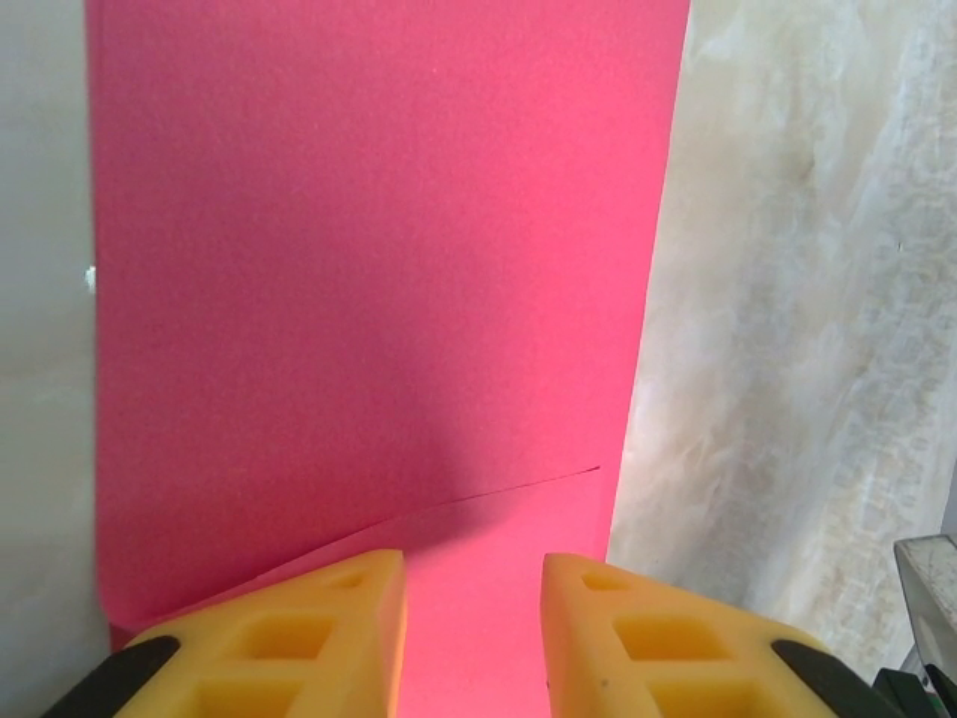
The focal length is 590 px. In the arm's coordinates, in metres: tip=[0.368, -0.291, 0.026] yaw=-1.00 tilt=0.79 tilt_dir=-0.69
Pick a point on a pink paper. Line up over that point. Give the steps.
Pink paper: pixel (377, 213)
Where the gripper would land: (437, 556)
Offset right in the picture ≈ -0.009 m
Offset up in the picture ≈ 0.056 m
Picture right, in the arm's axes = (cos(yaw), sin(yaw)) = (cos(-1.00), sin(-1.00)) = (0.540, -0.841)
Picture up, in the arm's axes = (-sin(yaw), cos(yaw)) = (0.841, 0.540)
Move = offset right * picture right + offset up * picture up = -0.009 * (0.540, -0.841) + 0.056 * (0.841, 0.540) = (0.042, 0.038) m
New position = tip + move = (0.368, -0.291) + (0.042, 0.038) = (0.410, -0.253) m
Length of the move = sqrt(0.042^2 + 0.038^2) = 0.057 m
Already lined up (within 0.02 m)? 0.057 >= 0.02, so no
